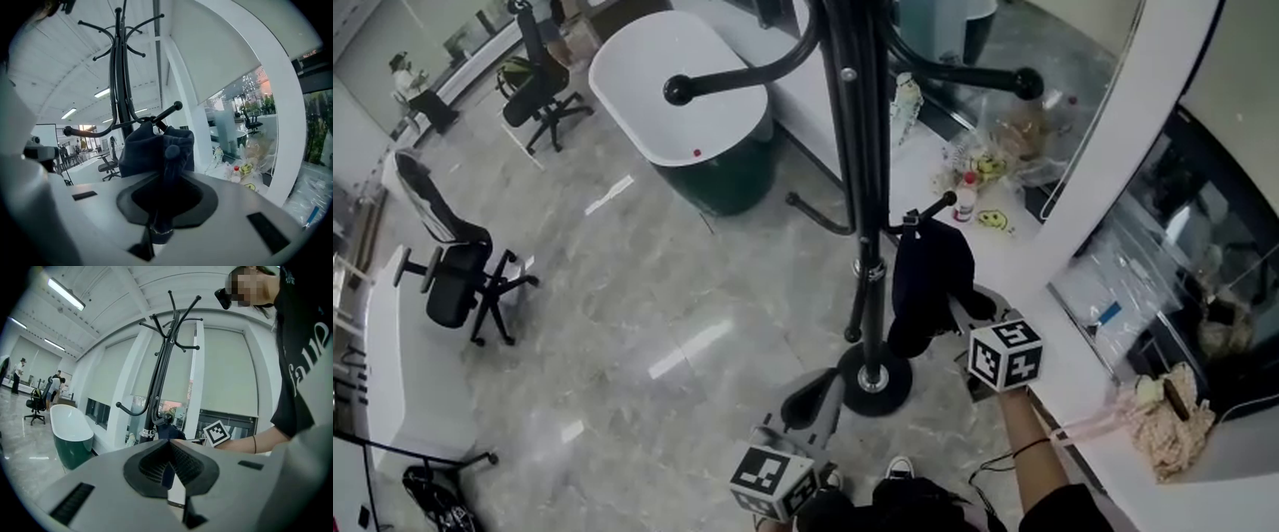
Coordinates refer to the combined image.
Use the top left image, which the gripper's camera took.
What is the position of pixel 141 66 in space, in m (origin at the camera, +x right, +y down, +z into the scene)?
(-0.752, -1.919, 1.857)

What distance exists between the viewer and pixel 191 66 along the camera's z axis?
74.7 centimetres

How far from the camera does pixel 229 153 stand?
912 millimetres

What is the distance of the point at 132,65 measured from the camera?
5.617 ft

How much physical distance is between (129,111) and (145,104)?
3962 mm

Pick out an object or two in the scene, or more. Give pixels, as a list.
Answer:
- cap [157, 151]

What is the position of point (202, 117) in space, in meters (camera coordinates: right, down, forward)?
(0.441, -0.171, 0.924)

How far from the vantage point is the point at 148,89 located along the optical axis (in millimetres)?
3160

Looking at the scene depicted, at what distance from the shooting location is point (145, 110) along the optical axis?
3.89 m

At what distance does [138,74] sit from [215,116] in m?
2.63

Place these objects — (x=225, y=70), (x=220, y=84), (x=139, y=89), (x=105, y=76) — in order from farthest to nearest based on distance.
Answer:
(x=139, y=89) → (x=105, y=76) → (x=220, y=84) → (x=225, y=70)

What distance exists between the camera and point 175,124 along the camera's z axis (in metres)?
2.73

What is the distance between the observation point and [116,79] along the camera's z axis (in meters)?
0.17

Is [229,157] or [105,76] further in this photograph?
[105,76]

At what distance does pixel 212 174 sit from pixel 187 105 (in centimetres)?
86.2

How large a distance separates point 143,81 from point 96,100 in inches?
89.76

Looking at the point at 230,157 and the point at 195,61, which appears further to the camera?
the point at 230,157

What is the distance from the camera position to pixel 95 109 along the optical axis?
3.12m
